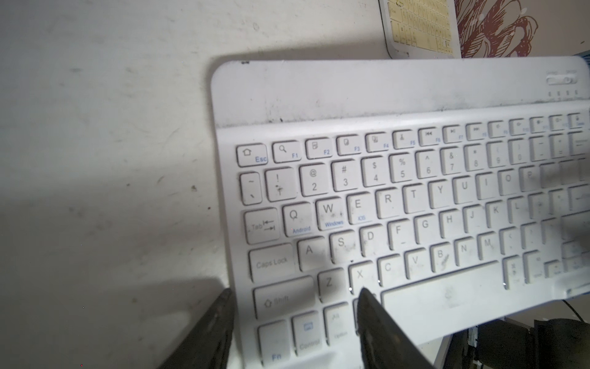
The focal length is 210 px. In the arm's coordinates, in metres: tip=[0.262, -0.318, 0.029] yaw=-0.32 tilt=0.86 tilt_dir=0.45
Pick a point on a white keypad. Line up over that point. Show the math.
White keypad: pixel (399, 204)
Where the gripper would land: (294, 298)
Error right in the image: about 0.051 m
Error up in the image: about 0.040 m
Image right, in the arm's axes = (cos(yaw), sin(yaw)) = (cos(-0.32), sin(-0.32)) = (0.949, -0.315)
Image up, in the arm's axes = (-sin(yaw), cos(yaw)) = (0.315, 0.949)
Move = error right * image right + error up * image up = 0.051 * (0.949, -0.315) + 0.040 * (0.315, 0.949) = (0.061, 0.022) m
New position = tip + move = (0.262, -0.318) + (0.061, 0.022) = (0.323, -0.296) m
Distance to move = sqrt(0.061^2 + 0.022^2) = 0.065 m
Lined up already (within 0.02 m)? 0.065 >= 0.02, so no
